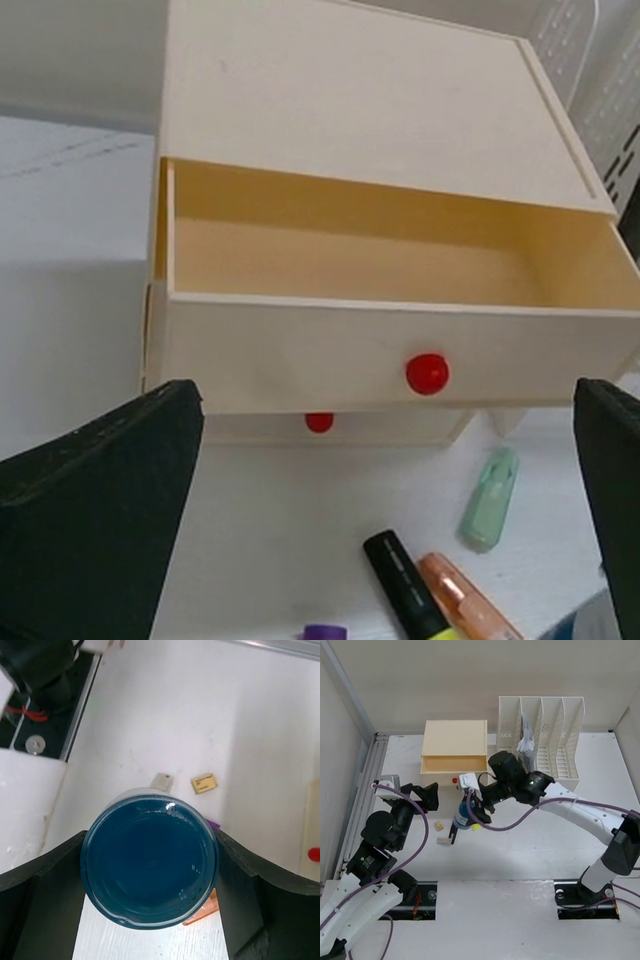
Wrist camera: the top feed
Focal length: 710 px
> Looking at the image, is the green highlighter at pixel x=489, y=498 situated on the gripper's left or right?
right
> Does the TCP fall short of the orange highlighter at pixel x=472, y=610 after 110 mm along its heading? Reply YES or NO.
NO
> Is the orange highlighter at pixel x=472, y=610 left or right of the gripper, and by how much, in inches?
1.8 in right
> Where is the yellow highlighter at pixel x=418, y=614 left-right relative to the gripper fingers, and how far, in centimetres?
1.1 cm right
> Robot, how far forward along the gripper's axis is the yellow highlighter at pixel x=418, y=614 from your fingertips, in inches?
about 1.9 in
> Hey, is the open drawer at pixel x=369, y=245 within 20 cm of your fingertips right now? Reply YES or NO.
NO
